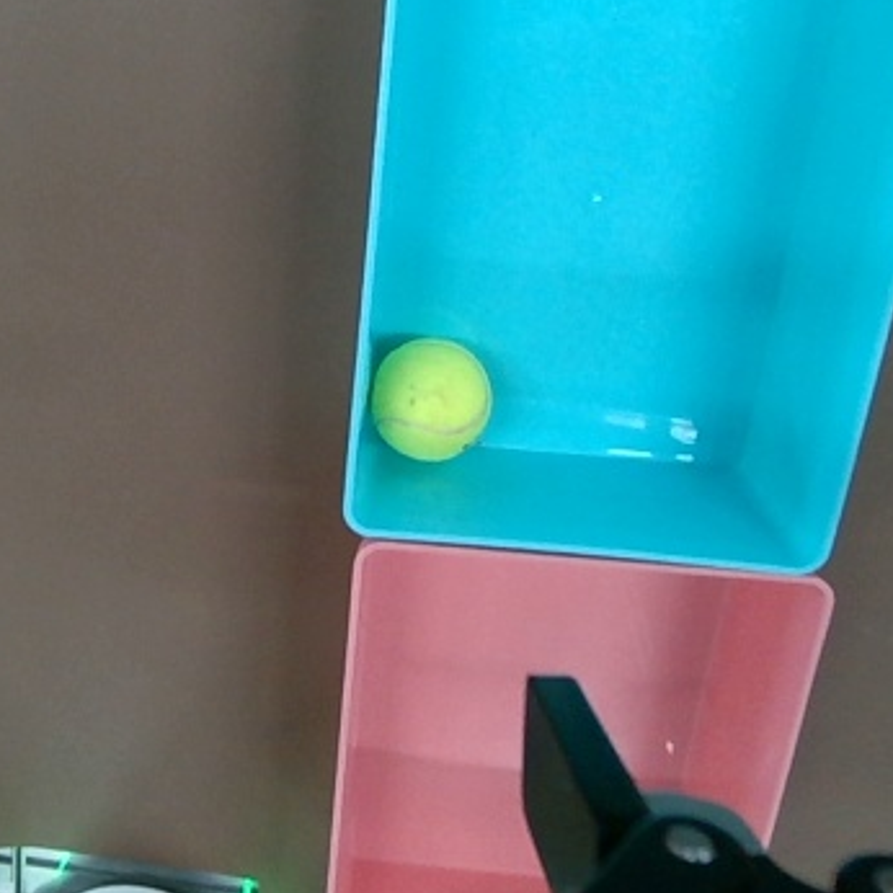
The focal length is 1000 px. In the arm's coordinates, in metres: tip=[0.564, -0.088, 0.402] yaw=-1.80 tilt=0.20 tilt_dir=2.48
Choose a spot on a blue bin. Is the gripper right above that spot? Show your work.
Blue bin: at (636, 489)
Spot straight below the gripper: (340, 225)
Gap right in the image ≈ 0.166 m
Gap up in the image ≈ -0.141 m
Image right, in the arm's axes = (cos(yaw), sin(yaw)) = (cos(-1.80), sin(-1.80)) = (-0.227, -0.974)
Image up, in the arm's axes = (-sin(yaw), cos(yaw)) = (0.974, -0.227)
Move = gap right × image right + gap up × image up = 0.166 × (-0.227, -0.974) + (-0.141) × (0.974, -0.227) = (-0.175, -0.130) m
Target = tip + move = (0.564, -0.088) + (-0.175, -0.130) = (0.389, -0.218) m
Distance to move = √((-0.175)² + (-0.130)²) = 0.218 m
Lined up (within 0.02 m)? 0.218 ≥ 0.02, so no
